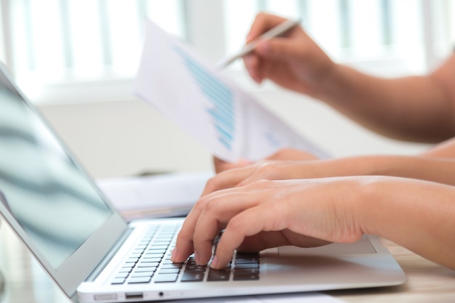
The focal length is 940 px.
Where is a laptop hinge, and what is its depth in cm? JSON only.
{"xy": [109, 256], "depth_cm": 85.8}
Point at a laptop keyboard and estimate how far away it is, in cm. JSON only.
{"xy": [170, 272], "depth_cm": 78.0}
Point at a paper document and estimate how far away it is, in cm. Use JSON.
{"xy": [208, 102], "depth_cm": 111.1}
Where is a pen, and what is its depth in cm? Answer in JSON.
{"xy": [257, 41], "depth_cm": 127.6}
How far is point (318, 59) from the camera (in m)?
1.29
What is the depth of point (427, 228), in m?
0.77
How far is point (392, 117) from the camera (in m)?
1.39
